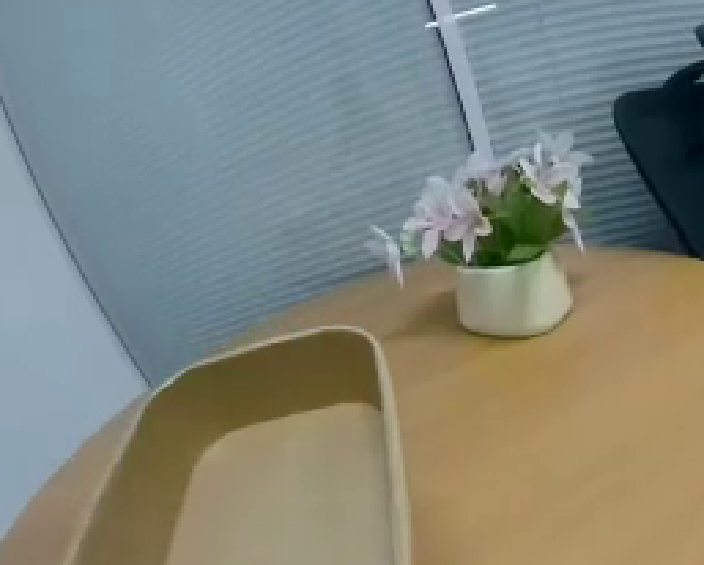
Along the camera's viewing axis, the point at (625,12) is 0.604m out.
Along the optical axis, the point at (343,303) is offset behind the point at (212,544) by 0.594m.
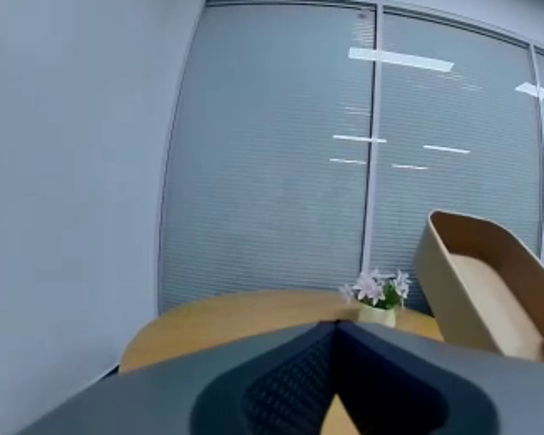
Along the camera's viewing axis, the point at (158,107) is 1.270m out.
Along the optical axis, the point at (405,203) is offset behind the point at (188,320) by 0.339m.
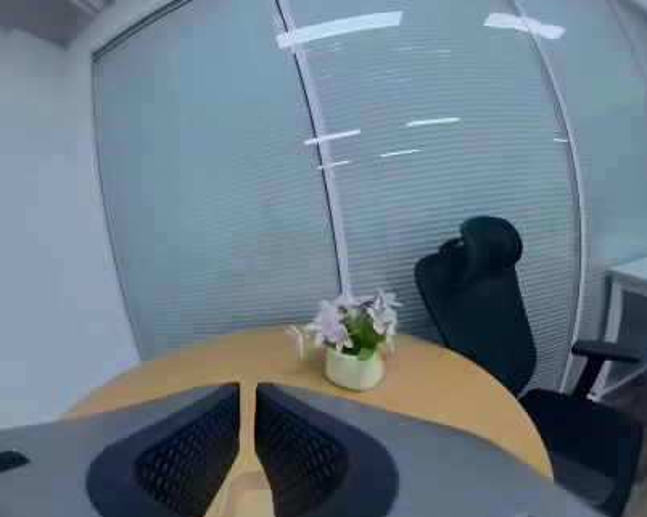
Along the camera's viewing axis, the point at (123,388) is 0.451m out.
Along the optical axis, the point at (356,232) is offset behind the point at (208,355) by 0.210m.
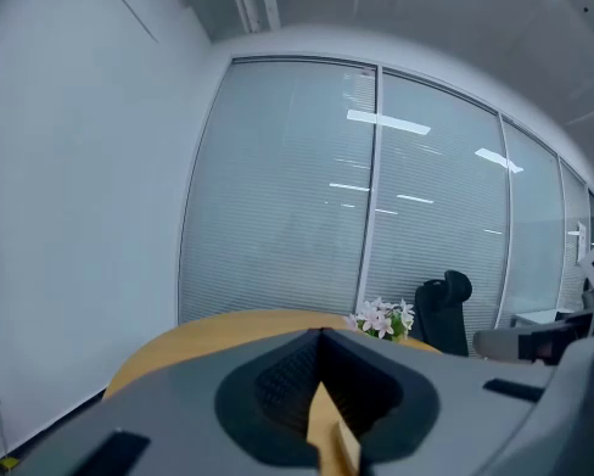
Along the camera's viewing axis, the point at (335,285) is 0.919m out.
